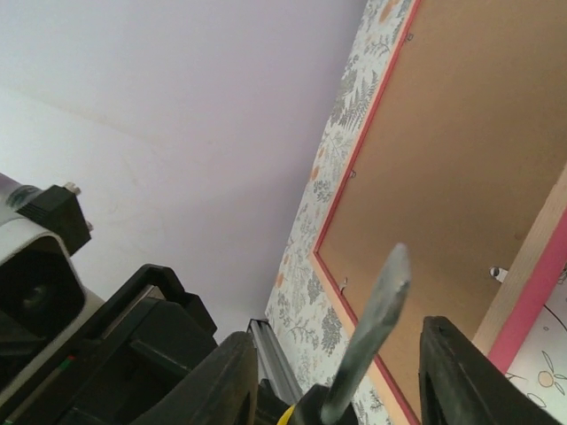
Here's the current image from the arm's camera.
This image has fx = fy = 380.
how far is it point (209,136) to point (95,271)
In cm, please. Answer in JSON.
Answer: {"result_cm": 31.7}
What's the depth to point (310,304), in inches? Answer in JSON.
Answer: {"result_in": 20.7}
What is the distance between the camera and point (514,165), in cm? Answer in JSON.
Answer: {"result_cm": 23.1}
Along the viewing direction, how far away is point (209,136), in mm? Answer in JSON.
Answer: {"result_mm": 721}
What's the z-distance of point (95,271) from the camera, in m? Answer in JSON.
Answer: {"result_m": 0.705}
